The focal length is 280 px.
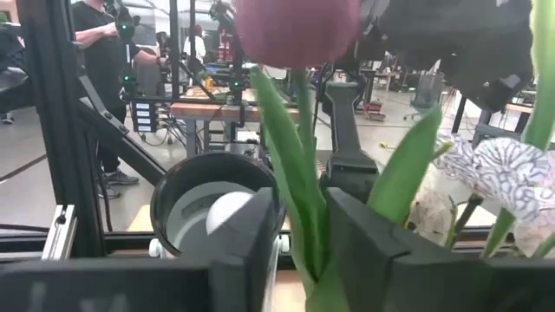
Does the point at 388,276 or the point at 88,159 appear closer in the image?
the point at 388,276

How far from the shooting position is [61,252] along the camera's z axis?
0.994ft

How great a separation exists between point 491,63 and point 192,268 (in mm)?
232

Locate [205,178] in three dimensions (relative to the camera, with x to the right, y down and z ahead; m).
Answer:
(-0.064, 0.022, 0.255)

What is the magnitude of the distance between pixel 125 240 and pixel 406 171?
1.345ft

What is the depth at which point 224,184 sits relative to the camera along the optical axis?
0.840 ft

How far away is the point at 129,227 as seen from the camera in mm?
442

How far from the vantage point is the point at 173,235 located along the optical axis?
0.218 m

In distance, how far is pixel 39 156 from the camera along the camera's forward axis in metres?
2.535

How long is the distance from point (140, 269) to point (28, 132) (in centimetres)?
412.1

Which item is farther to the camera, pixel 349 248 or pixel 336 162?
pixel 336 162

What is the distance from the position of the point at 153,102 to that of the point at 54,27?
1399 millimetres

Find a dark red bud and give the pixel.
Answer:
[295, 30]

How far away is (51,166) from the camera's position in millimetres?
307

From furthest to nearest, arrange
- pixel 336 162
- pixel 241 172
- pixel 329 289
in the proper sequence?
1. pixel 336 162
2. pixel 241 172
3. pixel 329 289

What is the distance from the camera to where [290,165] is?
0.332 ft

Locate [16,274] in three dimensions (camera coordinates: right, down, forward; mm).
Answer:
(-31, 14, 33)

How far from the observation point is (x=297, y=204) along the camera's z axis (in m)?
0.103
